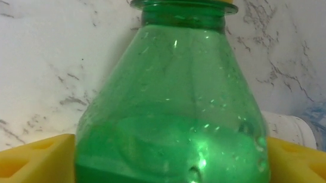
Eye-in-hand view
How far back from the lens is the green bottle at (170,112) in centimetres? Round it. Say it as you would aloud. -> seven centimetres
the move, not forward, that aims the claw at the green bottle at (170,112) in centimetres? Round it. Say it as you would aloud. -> right by zero centimetres and up by three centimetres
